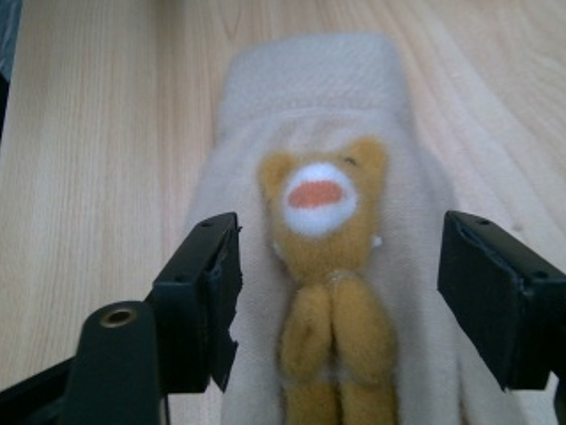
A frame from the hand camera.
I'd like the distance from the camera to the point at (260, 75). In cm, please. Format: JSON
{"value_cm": 17.7}
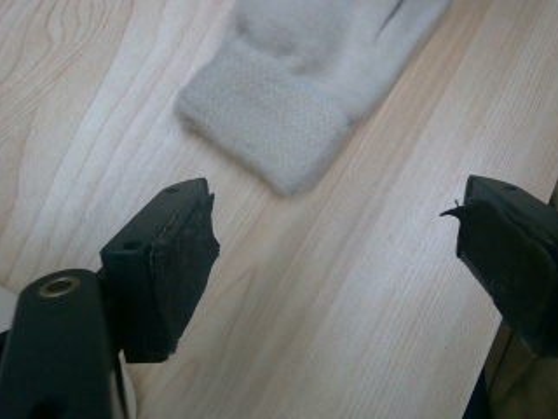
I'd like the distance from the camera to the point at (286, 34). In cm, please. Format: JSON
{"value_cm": 18.3}
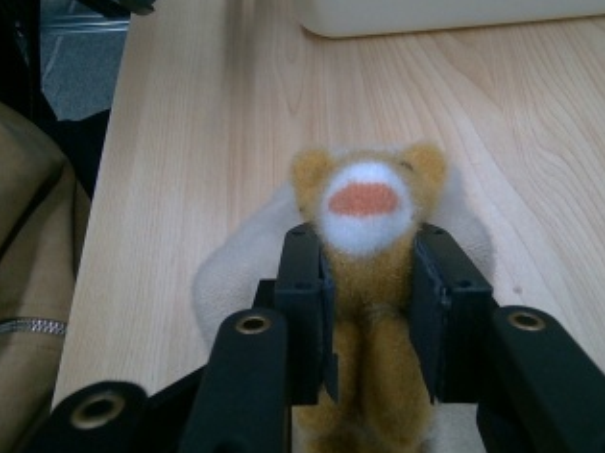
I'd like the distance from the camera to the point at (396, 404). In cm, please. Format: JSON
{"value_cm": 8.3}
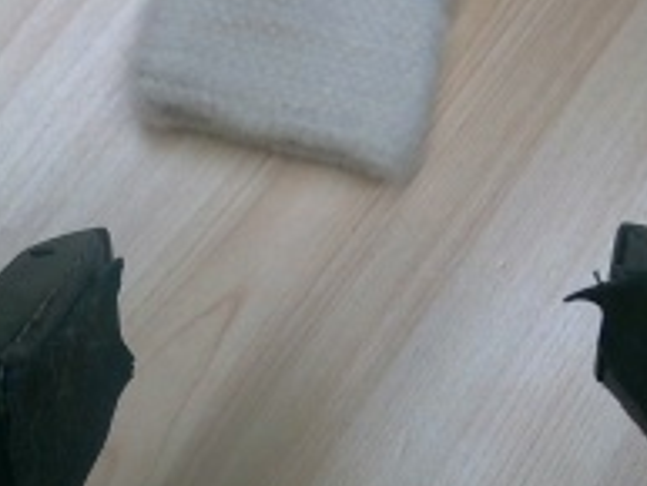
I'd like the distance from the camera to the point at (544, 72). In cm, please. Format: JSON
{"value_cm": 21.2}
